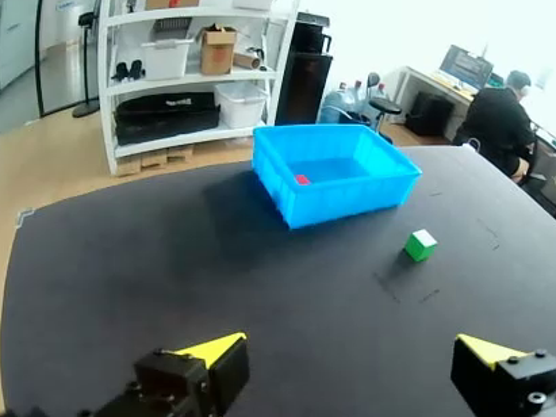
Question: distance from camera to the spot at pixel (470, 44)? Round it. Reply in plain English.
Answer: Its depth is about 2.4 m.

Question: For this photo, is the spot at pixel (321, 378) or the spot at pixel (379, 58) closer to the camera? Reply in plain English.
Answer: Closer: the spot at pixel (321, 378)

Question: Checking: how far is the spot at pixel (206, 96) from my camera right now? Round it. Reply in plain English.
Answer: 1.9 m or so.

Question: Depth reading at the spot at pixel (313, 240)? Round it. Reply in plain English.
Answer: Depth: 0.4 m.

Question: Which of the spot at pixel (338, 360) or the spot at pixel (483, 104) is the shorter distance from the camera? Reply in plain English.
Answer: the spot at pixel (338, 360)

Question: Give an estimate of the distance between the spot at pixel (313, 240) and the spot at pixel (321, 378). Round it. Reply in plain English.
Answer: Just about 0.2 m.

